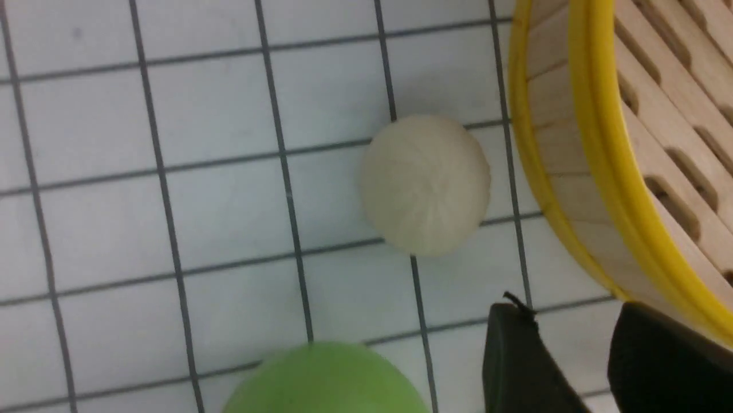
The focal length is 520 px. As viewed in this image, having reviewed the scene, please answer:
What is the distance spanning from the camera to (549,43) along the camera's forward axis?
0.643 feet

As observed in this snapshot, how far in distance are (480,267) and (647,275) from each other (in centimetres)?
7.3

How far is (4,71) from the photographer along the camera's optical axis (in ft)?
0.686

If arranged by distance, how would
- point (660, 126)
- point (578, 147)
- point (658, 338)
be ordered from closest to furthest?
point (658, 338)
point (578, 147)
point (660, 126)

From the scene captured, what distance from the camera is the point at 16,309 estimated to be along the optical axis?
21.6cm

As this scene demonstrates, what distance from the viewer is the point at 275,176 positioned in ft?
0.733

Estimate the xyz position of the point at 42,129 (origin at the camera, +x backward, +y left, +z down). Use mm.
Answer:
(-212, 134, -34)

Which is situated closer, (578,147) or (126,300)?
(578,147)

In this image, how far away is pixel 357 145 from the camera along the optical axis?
226mm

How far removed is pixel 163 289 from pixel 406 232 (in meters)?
0.107

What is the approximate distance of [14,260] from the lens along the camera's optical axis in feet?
0.703

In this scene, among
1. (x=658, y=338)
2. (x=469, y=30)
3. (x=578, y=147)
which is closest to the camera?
(x=658, y=338)

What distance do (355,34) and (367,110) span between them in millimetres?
33

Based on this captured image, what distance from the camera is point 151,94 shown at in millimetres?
216

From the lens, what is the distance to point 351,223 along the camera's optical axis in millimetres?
227

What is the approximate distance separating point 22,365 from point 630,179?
0.807 feet

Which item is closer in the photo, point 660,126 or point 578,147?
point 578,147

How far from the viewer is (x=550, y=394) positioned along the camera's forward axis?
0.276 feet

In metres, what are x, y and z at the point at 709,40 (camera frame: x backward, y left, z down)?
(-0.211, -0.139, -0.070)

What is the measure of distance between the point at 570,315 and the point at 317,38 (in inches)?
6.65

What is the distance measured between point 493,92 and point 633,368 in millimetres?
155

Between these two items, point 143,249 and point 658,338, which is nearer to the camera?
point 658,338

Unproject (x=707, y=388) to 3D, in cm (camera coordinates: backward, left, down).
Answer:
(-8.6, -5.6, 2.9)
